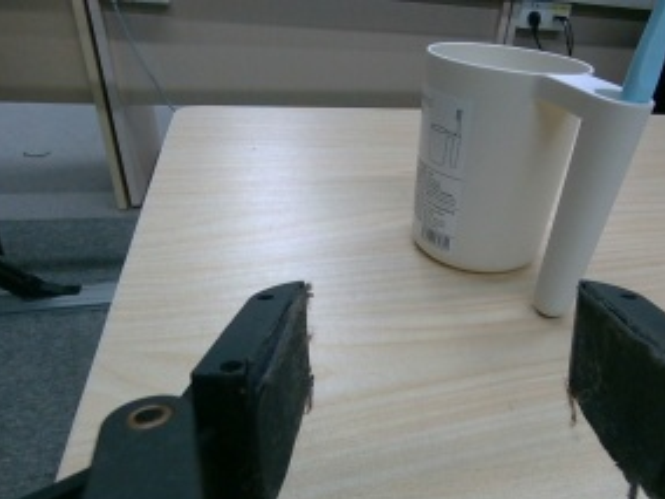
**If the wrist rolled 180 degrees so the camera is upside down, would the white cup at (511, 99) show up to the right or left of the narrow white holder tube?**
Right.

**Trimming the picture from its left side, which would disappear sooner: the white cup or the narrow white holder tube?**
The white cup.

